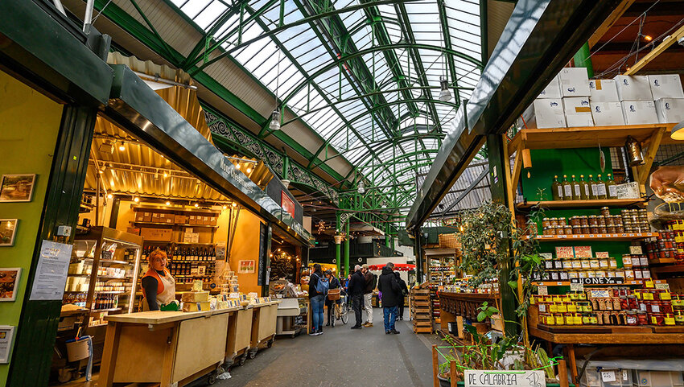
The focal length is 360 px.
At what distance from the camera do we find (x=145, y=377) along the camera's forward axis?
3717 mm

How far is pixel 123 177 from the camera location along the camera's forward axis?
6977 millimetres

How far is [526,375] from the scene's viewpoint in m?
2.49

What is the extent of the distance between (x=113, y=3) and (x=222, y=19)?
237cm

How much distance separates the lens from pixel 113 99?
9.96 feet

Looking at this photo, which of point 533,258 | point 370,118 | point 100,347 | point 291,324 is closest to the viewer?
point 533,258

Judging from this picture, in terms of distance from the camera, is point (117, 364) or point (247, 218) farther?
point (247, 218)

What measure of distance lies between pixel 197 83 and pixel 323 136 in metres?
7.72

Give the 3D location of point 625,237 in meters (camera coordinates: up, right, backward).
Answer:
(-0.57, 3.66, -4.70)

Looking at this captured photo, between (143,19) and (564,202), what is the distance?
29.8ft

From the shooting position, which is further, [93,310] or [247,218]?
[247,218]

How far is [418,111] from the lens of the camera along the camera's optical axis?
744 inches

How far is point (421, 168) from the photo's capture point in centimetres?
2689

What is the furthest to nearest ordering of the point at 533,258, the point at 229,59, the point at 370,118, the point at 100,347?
1. the point at 370,118
2. the point at 229,59
3. the point at 100,347
4. the point at 533,258

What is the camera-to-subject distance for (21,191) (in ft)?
8.91

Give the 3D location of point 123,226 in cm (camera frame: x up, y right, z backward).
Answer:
(-75, -498, -830)

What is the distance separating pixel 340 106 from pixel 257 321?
1159 centimetres

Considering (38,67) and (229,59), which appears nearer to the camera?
(38,67)

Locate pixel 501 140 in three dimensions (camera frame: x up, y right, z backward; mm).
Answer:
(636, 1912, -4363)

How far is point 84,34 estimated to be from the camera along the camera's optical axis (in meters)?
2.83

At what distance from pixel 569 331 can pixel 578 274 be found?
1590 mm

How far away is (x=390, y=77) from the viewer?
647 inches

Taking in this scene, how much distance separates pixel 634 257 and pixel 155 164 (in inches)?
296
